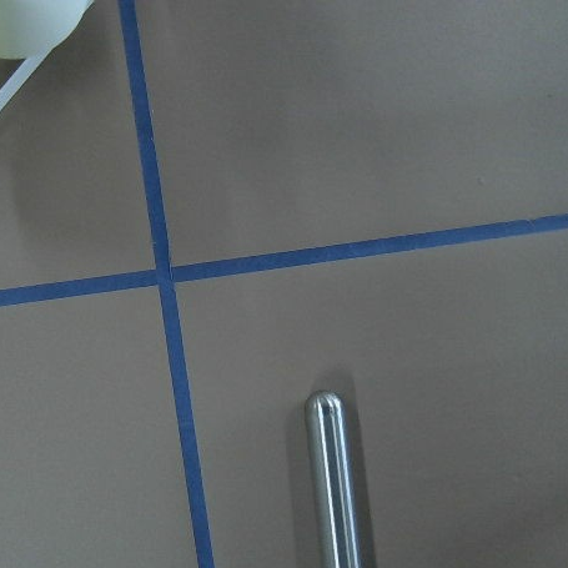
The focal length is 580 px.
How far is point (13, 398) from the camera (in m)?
0.35
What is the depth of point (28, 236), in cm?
35.1
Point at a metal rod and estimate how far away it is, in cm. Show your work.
Position in the image: (323, 406)
Endpoints: (316, 498), (352, 494)
Size in the image = sqrt((352 - 316)^2 + (498 - 494)^2) = 36 px
True size: about 2.2 cm
Depth = focal length * true size / size in the image = 580 * 2.2 / 36 = 35.4 cm
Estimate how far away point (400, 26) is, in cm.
36.2
